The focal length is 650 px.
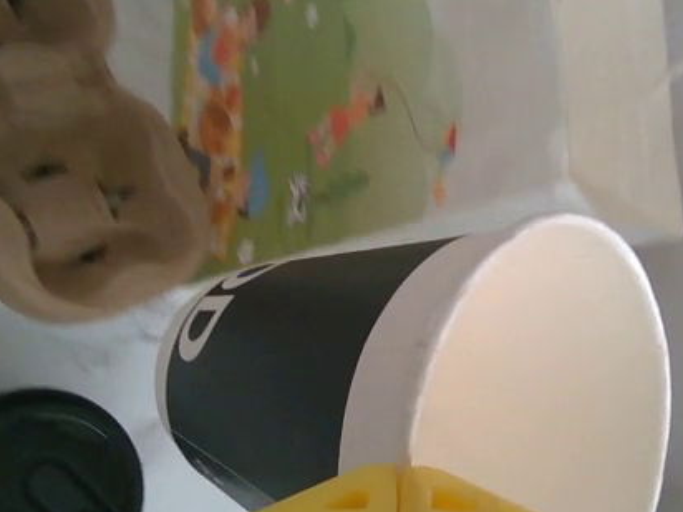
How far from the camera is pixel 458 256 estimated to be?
0.107 meters

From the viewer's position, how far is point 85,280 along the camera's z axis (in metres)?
0.322

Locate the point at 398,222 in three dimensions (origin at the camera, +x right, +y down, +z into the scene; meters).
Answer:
(0.024, -0.014, 0.271)

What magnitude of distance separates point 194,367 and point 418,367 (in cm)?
8.4

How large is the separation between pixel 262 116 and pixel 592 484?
0.267m

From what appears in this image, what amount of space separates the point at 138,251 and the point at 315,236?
10.4 centimetres

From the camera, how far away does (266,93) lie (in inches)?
14.03

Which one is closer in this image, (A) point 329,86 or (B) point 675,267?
(A) point 329,86

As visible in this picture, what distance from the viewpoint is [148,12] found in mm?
432

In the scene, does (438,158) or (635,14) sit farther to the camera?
(635,14)

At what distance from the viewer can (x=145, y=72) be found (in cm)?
42.3

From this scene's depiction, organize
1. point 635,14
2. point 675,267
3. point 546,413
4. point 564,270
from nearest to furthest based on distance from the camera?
point 564,270
point 546,413
point 635,14
point 675,267

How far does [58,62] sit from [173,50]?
0.132 metres

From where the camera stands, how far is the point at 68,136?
0.328 metres

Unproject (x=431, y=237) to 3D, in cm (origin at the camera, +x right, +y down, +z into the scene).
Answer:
(4.0, -0.8, 28.1)

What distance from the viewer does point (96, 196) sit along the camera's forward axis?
0.353 meters

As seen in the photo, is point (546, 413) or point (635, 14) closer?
point (546, 413)

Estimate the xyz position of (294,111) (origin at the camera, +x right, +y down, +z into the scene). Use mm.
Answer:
(-23, -72, 336)

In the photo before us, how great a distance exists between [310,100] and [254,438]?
0.227 m

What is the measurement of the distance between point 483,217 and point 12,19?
0.851 ft

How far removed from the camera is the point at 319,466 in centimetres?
10.7

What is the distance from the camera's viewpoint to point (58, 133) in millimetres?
319

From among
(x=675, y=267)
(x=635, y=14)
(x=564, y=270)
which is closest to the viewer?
(x=564, y=270)
